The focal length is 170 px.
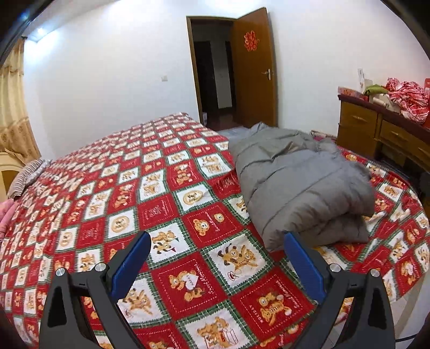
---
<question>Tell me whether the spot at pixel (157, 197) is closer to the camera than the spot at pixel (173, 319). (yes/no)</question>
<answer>no</answer>
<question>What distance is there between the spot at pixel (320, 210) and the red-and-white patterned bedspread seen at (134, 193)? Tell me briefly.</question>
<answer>Just about 428 mm.</answer>
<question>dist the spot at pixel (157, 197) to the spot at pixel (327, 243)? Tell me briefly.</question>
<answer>That's roughly 374 mm.</answer>
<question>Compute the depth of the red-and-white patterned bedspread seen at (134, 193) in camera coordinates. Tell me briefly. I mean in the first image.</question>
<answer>420 mm, roughly.</answer>
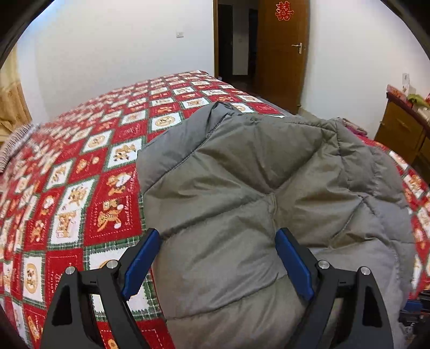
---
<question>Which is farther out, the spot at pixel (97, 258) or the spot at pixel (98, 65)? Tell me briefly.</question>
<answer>The spot at pixel (98, 65) is the more distant one.</answer>
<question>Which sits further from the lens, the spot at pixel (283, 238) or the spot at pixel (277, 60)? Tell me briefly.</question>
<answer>the spot at pixel (277, 60)</answer>
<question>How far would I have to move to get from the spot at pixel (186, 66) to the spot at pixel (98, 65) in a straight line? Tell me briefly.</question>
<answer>Straight line: 1083 mm.</answer>
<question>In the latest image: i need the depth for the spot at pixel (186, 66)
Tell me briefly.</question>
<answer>1632 mm.</answer>
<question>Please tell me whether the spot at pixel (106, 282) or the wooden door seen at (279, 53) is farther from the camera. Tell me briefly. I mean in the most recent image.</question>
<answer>I'd go with the wooden door seen at (279, 53).</answer>
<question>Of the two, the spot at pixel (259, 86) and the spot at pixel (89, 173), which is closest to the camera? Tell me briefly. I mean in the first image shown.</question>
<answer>The spot at pixel (89, 173) is nearer.</answer>
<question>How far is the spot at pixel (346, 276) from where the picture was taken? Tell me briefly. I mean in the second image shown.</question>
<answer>It's 53 mm away.</answer>
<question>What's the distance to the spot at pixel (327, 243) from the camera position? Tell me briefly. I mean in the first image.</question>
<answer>Somewhere near 213 mm.</answer>
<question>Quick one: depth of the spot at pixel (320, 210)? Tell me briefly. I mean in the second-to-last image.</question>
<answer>Somewhere near 171 mm.</answer>
